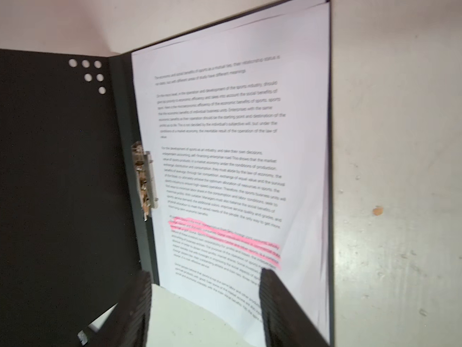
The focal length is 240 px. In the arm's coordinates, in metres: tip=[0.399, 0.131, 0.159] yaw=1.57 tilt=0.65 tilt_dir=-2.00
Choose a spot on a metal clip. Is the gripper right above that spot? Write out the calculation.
Metal clip: pixel (145, 180)
Where the gripper would land: (294, 178)
Error right in the picture ≈ -0.188 m
Error up in the picture ≈ -0.036 m
Picture right, in the arm's axes = (cos(yaw), sin(yaw)) = (cos(1.57), sin(1.57)) = (0.001, 1.000)
Picture up, in the arm's axes = (-sin(yaw), cos(yaw)) = (-1.000, 0.001)
Move = error right * picture right + error up * picture up = -0.188 * (0.001, 1.000) + (-0.036) * (-1.000, 0.001) = (0.036, -0.188) m
New position = tip + move = (0.399, 0.131) + (0.036, -0.188) = (0.435, -0.057) m
Distance to move = sqrt(0.036^2 + (-0.188)^2) = 0.191 m
Lined up (within 0.02 m)? 0.191 >= 0.02, so no
